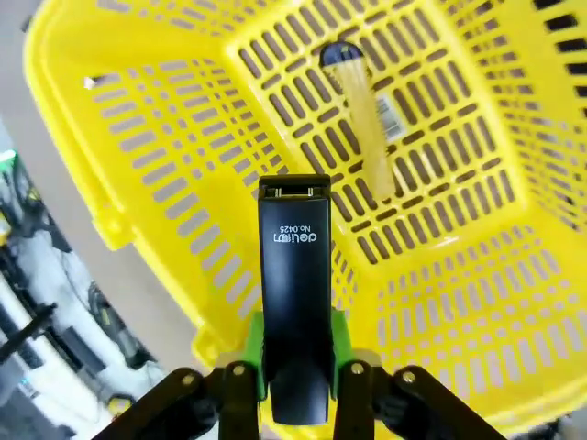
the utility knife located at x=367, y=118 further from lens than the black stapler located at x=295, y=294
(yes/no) yes
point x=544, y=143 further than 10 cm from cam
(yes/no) yes
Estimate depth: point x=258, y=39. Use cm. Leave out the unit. 27
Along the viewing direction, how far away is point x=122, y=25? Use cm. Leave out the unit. 16
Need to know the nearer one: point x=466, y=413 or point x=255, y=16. point x=466, y=413
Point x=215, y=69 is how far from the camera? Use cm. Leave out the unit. 26
